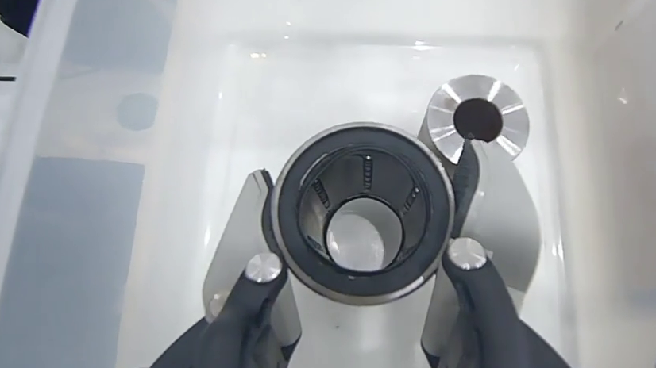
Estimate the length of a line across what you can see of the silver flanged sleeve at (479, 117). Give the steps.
Real span: about 3.9 cm
Opposite edges: (423, 123), (527, 113)
Span in the image = sqrt((527 - 423)^2 + (123 - 113)^2) = 104 px
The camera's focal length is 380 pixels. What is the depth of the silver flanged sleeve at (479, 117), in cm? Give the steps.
Depth = focal length * real span / span in the image = 380 * 3.9 / 104 = 14.2 cm
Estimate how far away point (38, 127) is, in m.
0.092
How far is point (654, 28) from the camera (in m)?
0.125
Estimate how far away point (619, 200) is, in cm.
14.3
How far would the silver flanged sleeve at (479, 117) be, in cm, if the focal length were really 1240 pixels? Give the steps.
Depth = focal length * real span / span in the image = 1240 * 3.9 / 104 = 46.5 cm
